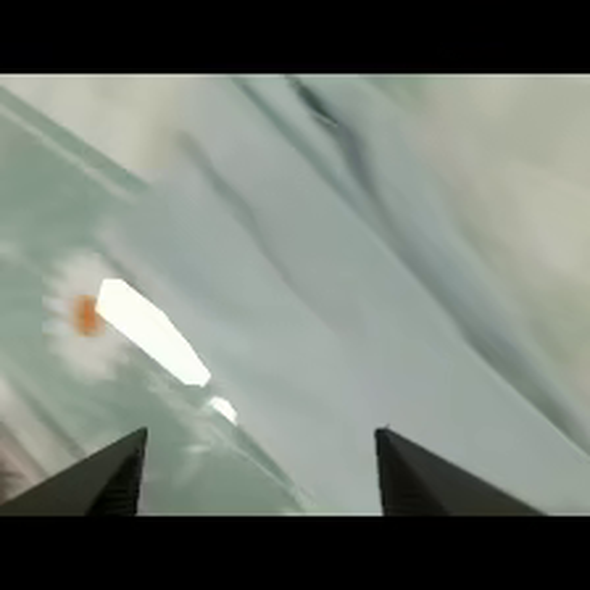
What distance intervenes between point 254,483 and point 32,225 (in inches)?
12.85

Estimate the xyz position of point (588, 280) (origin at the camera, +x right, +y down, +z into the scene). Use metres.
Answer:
(0.154, -0.022, 0.281)

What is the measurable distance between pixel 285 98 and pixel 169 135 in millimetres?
108

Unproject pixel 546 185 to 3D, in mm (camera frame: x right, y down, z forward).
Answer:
(135, -66, 282)

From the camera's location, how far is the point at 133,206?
47.7 cm

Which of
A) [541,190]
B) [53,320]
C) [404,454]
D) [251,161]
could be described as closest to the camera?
[404,454]

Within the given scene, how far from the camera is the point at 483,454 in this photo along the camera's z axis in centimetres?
33.0

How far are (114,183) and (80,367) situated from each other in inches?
7.22

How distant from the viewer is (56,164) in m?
0.530

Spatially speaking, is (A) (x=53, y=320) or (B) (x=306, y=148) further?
(A) (x=53, y=320)

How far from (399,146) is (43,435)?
0.462 meters

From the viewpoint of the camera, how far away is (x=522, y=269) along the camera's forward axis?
11.69 inches

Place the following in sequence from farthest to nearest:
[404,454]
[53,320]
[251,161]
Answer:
[53,320] > [251,161] > [404,454]

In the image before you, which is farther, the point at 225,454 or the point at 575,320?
the point at 225,454

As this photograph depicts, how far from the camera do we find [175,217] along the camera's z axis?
17.62 inches

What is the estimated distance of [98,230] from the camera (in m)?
0.511

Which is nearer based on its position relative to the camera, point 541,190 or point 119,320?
point 541,190

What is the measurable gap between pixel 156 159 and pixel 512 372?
290 mm

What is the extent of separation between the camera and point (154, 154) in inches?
17.76

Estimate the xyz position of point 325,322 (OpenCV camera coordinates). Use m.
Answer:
(0.043, -0.003, 0.379)

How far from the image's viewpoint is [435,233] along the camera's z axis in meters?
0.321

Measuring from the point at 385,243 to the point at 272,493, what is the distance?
0.207 m

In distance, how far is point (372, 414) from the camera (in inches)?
14.59
